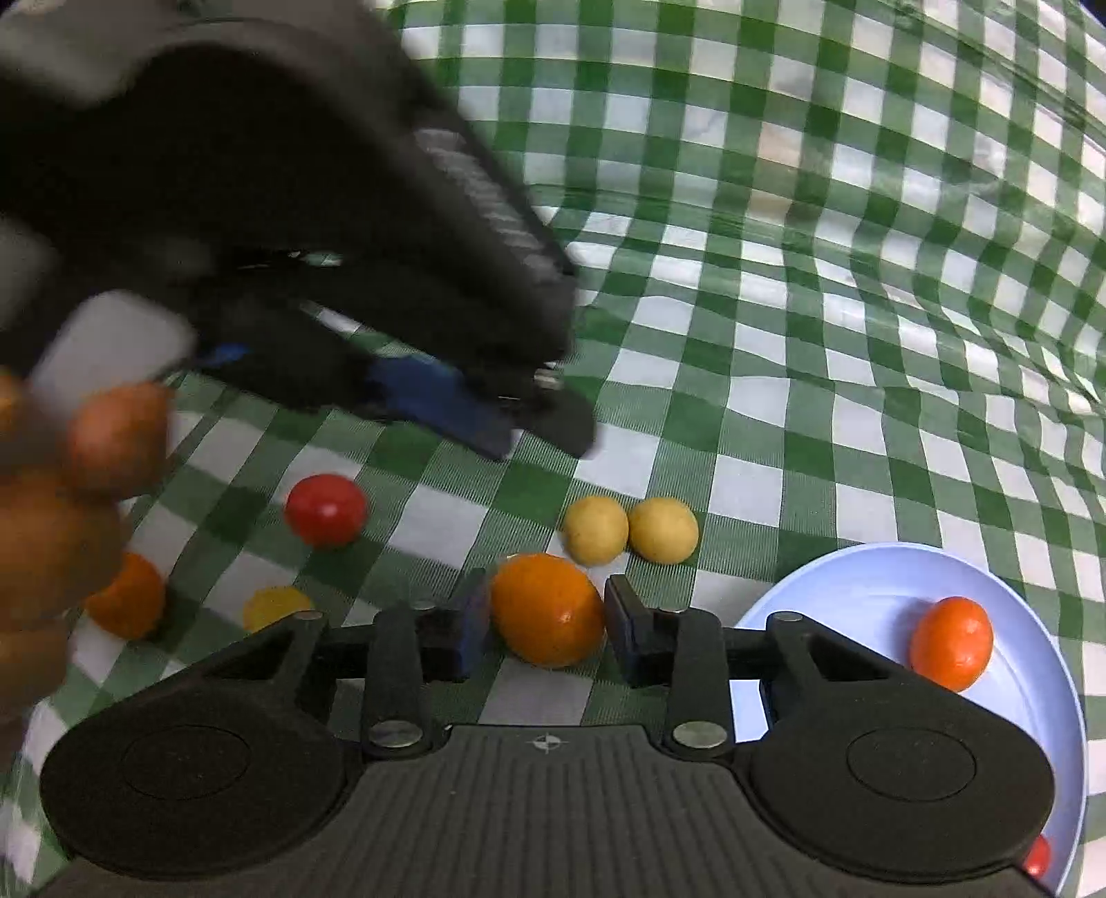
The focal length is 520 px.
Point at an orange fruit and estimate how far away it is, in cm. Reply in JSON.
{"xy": [547, 609], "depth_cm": 13.2}
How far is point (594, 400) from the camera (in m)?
0.249
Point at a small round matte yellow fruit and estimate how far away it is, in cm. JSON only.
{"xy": [662, 525], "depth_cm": 19.5}
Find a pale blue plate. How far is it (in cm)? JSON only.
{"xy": [869, 593], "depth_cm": 17.2}
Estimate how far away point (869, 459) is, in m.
0.228
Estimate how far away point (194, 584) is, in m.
0.178
